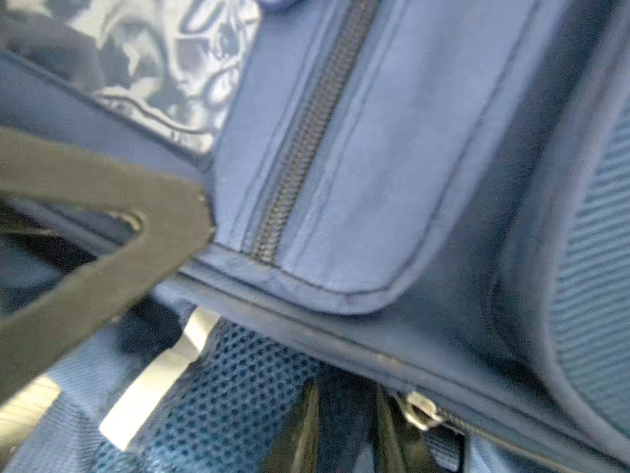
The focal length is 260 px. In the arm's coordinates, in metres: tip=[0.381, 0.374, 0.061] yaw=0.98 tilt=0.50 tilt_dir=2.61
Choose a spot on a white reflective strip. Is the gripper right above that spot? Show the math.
White reflective strip: at (147, 390)
Spot straight below the gripper: (349, 388)
Error right in the picture ≈ -0.064 m
Error up in the picture ≈ 0.005 m
Picture right, in the arm's axes = (cos(yaw), sin(yaw)) = (cos(0.98), sin(0.98)) = (0.557, 0.830)
Picture up, in the arm's axes = (-sin(yaw), cos(yaw)) = (-0.830, 0.557)
Move = error right · picture right + error up · picture up = -0.064 · (0.557, 0.830) + 0.005 · (-0.830, 0.557) = (-0.040, -0.050) m
Target = tip + move = (0.381, 0.374) + (-0.040, -0.050) = (0.341, 0.324) m
Distance to move = √((-0.040)² + (-0.050)²) = 0.064 m
Lined up (within 0.02 m)? 0.064 ≥ 0.02, so no
